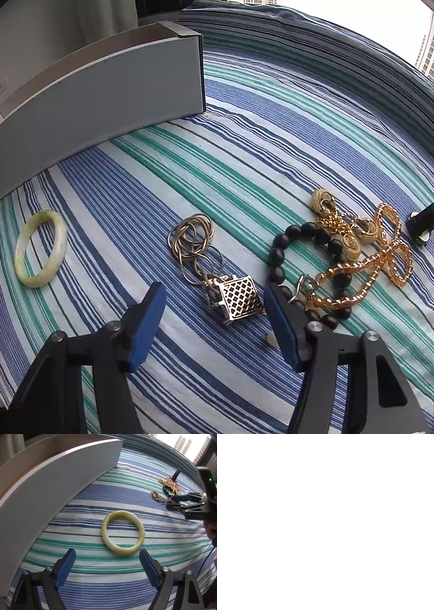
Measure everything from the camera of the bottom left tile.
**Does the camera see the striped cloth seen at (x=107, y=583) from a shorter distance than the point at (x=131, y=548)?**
yes

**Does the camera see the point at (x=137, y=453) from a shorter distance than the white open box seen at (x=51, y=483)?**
no

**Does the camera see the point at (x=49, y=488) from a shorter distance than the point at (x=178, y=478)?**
yes

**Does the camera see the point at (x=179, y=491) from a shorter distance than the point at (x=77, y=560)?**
no

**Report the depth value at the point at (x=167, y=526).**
18.6 cm

